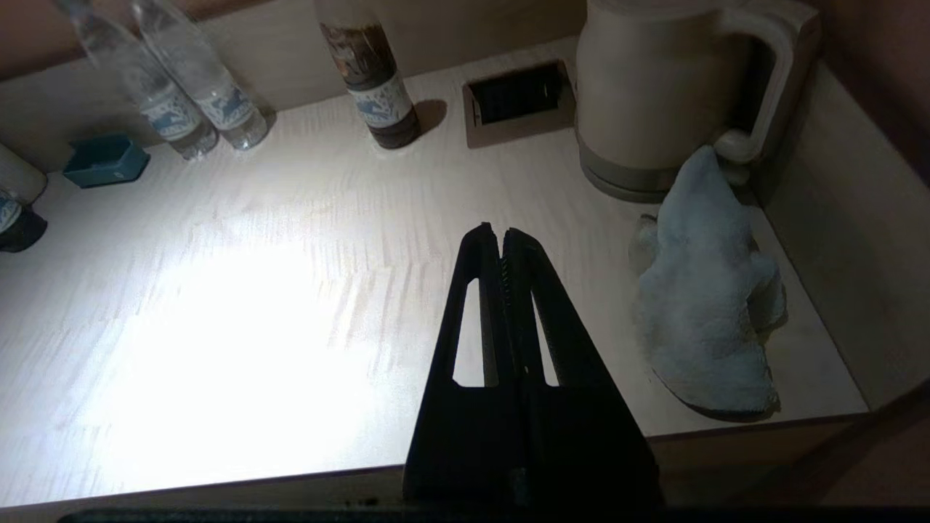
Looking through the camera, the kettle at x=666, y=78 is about 35.1 centimetres away.
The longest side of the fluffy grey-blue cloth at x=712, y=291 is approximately 20.9 centimetres.
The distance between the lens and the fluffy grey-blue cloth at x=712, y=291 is 33.0 centimetres.
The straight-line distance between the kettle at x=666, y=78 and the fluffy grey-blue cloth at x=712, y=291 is 16.3 centimetres.
